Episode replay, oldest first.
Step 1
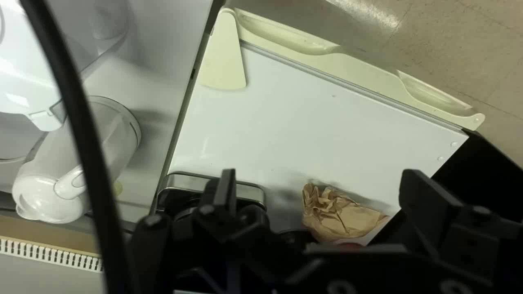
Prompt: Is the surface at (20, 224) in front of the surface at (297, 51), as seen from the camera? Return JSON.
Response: {"estimate": false}

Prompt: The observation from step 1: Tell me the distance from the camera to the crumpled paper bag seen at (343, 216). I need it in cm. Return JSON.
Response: {"estimate_cm": 55.1}

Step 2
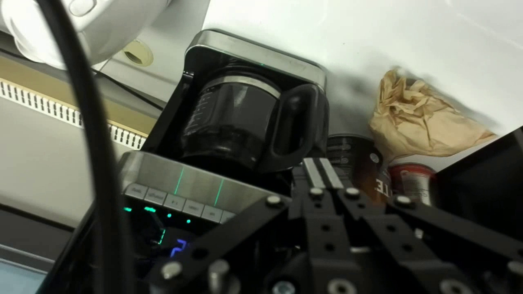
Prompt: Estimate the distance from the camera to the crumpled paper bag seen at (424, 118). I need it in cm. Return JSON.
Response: {"estimate_cm": 39.6}

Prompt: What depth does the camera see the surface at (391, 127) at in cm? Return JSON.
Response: {"estimate_cm": 41.2}

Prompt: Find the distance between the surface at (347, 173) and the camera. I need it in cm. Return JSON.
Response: {"estimate_cm": 45.8}

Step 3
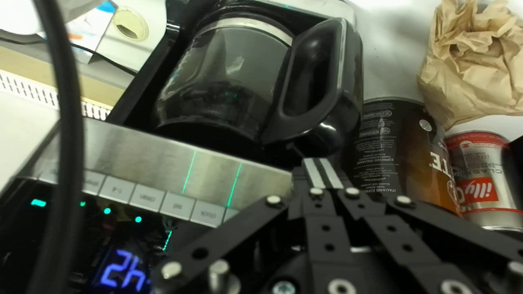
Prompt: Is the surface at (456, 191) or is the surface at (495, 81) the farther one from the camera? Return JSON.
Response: {"estimate": "surface at (456, 191)"}

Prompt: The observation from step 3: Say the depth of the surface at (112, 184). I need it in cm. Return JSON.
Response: {"estimate_cm": 16.1}

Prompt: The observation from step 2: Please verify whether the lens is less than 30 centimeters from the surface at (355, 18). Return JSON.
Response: {"estimate": false}

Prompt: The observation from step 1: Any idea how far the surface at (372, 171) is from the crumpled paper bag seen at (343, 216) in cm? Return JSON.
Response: {"estimate_cm": 10.3}

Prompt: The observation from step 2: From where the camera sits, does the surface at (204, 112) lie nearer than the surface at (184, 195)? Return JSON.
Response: {"estimate": false}

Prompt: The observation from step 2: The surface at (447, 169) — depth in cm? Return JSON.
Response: {"estimate_cm": 52.0}

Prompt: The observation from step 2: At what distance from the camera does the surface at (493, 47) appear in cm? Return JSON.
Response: {"estimate_cm": 36.6}

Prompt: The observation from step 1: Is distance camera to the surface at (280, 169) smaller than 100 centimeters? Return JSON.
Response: {"estimate": true}

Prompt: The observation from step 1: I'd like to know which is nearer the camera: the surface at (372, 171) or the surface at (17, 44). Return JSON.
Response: {"estimate": "surface at (17, 44)"}

